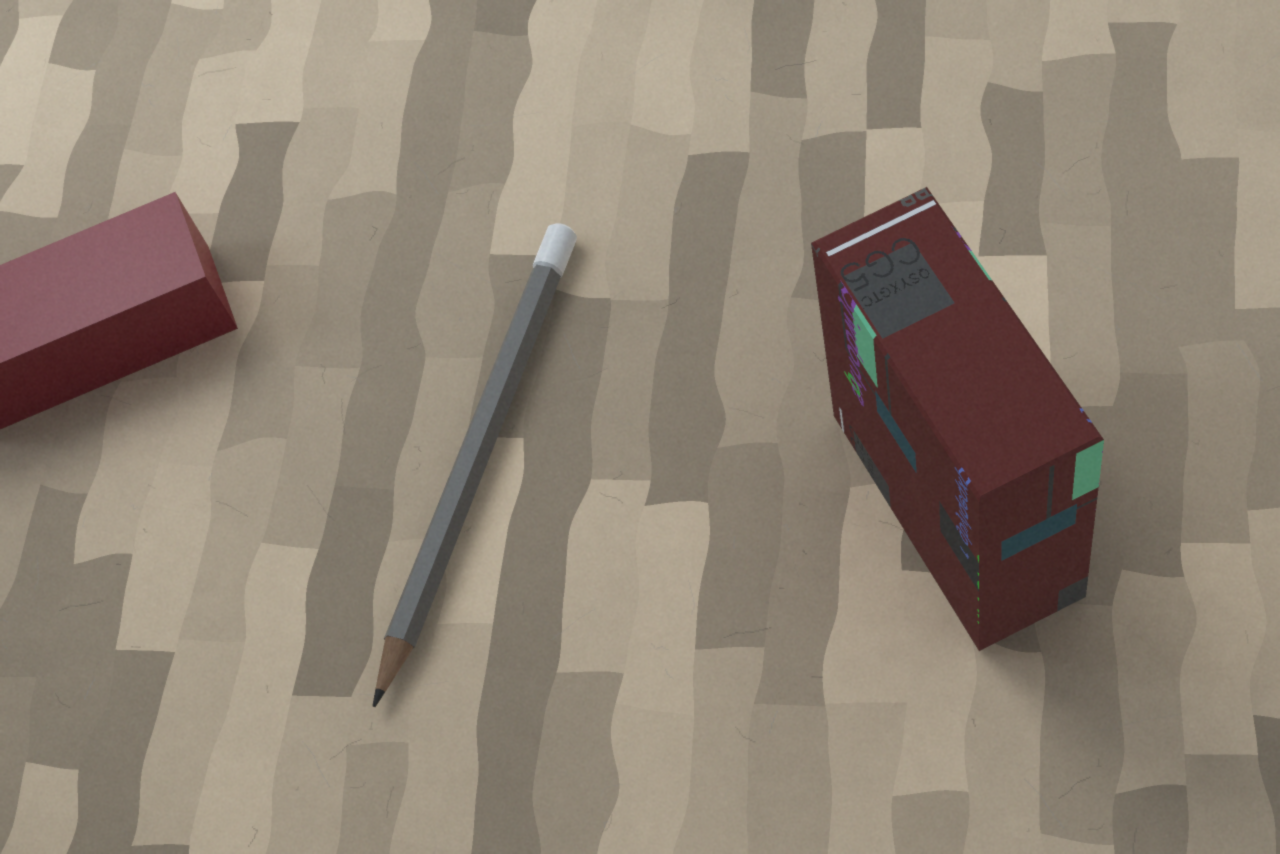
Q1. I'm wondering how far the box near (958, 417) is from the pencil near (474, 454). Answer in cm.
A1. 14.4 cm

Q2. Need depth of the box near (958, 417) from the camera. Answer in cm.
A2. 40.5 cm

Q3. Depth of the spot at pixel (984, 94) from the viewer? Answer in cm.
A3. 54.1 cm

Q4. How far back from the lens is the pencil near (474, 454)? Answer in cm.
A4. 50.1 cm

Q5. Between the spot at pixel (859, 212) and the spot at pixel (862, 234), which is at greater depth?
A5. the spot at pixel (859, 212)

Q6. What distance separates the spot at pixel (1162, 95) from the spot at pixel (862, 234)? Answer in cm.
A6. 14.5 cm

